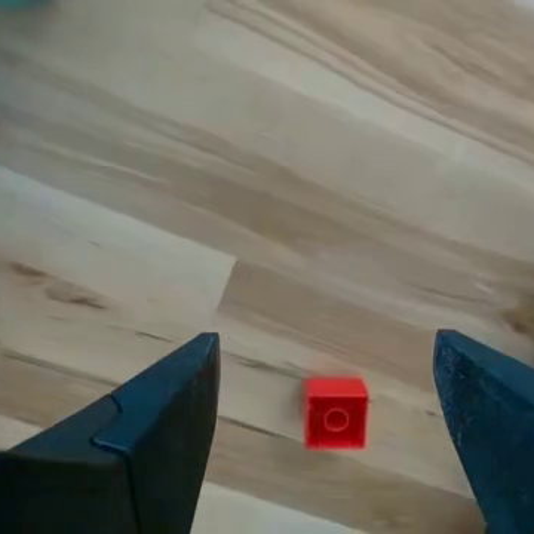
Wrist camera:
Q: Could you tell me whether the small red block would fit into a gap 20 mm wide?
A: No.
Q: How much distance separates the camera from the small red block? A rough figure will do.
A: Approx. 252 mm.
